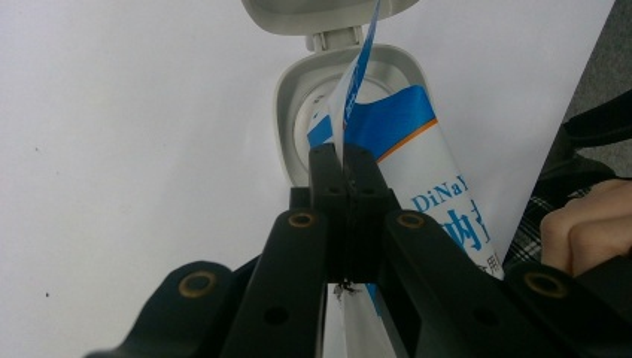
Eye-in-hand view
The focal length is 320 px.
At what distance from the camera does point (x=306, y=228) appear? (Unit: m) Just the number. 0.077
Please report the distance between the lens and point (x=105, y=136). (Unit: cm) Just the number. 25.0
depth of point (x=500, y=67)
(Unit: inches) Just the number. 10.0
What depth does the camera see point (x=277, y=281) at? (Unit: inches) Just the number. 2.4
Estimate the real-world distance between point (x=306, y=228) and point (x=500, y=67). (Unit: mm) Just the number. 252
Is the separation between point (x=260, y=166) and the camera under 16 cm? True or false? False.
